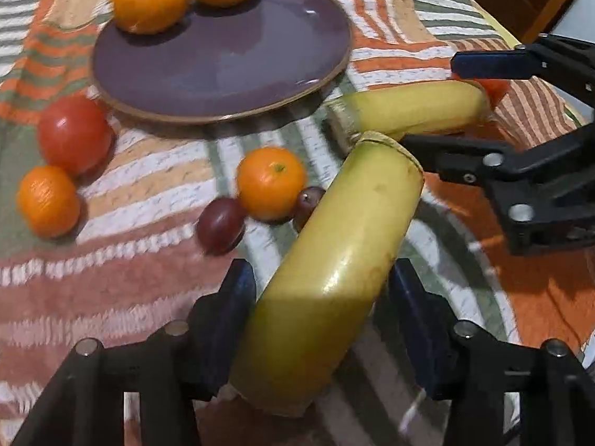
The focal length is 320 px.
Measure the width of the small orange fruit located at [271, 174] from the image.
30 millimeters
Can you see whether the round dark purple plate located at [250, 57] or the small orange fruit located at [271, 174] is farther from the camera?
the round dark purple plate
Find the distance between the red round tomato located at [75, 134] and the camera.
126 millimeters
